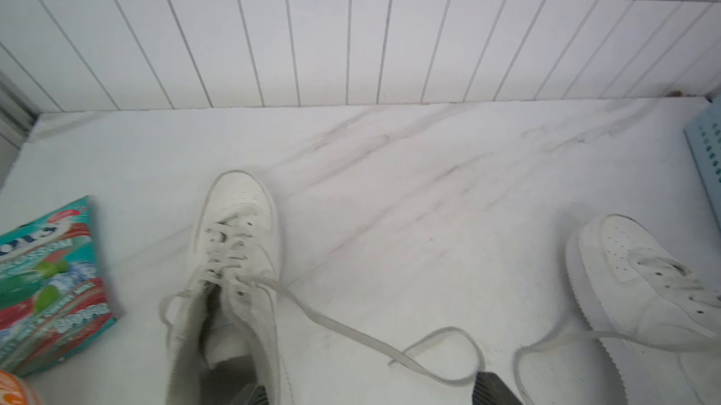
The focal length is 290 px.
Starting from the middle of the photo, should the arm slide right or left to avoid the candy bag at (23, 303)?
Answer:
right
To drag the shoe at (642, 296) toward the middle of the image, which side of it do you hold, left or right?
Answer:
left
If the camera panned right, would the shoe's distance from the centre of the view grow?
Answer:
no
